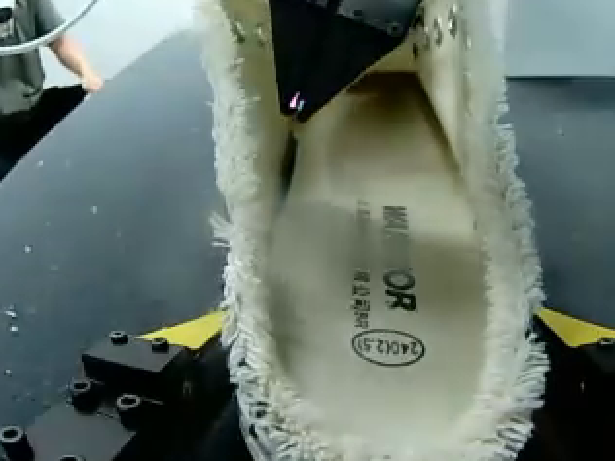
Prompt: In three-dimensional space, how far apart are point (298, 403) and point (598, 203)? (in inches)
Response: 7.0

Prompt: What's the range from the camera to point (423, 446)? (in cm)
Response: 7.0

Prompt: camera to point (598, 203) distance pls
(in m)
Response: 0.168

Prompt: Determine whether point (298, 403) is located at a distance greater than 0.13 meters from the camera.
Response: no

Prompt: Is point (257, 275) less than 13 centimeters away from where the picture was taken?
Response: yes

